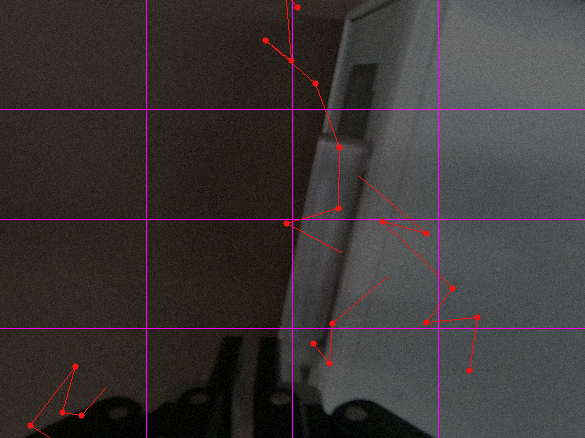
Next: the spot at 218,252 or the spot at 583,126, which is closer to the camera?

the spot at 583,126

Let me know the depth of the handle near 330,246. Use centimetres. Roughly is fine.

24 centimetres

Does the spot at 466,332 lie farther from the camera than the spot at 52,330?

no

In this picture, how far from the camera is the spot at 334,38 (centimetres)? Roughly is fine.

39 centimetres

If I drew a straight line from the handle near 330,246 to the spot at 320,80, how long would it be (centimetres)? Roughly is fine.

21 centimetres

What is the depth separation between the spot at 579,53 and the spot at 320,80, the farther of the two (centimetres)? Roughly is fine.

20 centimetres

